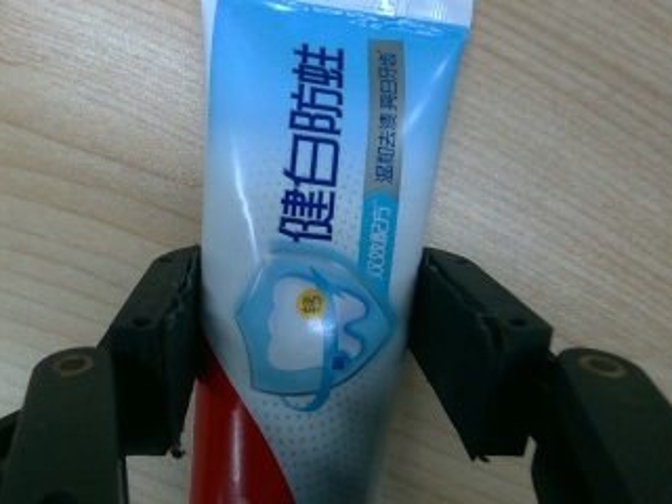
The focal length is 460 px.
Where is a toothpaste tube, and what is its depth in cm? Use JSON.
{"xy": [330, 74], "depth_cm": 9.0}
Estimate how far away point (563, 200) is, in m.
0.106
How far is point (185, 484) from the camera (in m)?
0.108
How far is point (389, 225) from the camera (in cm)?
8.9
